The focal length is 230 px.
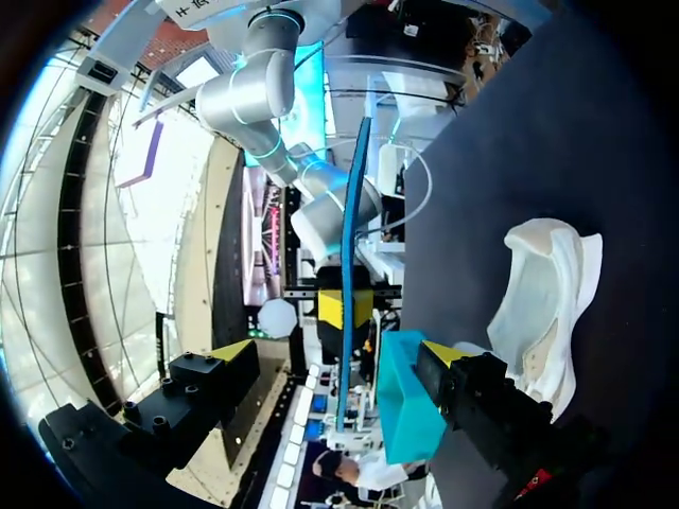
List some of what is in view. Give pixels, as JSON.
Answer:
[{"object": "shoe", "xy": [546, 308]}]

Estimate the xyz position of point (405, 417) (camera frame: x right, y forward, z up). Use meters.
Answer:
(0.155, 0.402, -0.359)

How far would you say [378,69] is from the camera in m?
1.326

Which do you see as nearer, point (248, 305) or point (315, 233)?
point (315, 233)

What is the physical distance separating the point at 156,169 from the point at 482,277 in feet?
17.077

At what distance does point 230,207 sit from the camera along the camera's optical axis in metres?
5.403

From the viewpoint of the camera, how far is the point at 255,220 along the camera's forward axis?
5843mm

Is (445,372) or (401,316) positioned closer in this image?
(445,372)

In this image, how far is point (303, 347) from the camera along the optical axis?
21.869ft

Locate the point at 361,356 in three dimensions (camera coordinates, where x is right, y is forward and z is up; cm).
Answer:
(26.3, 232.2, -107.6)

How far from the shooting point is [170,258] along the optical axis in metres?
4.229

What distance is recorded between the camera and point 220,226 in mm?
5041

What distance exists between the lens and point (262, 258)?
5.994 meters

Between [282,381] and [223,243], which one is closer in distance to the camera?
[223,243]

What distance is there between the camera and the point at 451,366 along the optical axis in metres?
0.072

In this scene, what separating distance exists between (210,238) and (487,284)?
5732mm

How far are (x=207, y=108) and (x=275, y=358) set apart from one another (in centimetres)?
742.3

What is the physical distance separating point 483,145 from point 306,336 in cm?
695.2
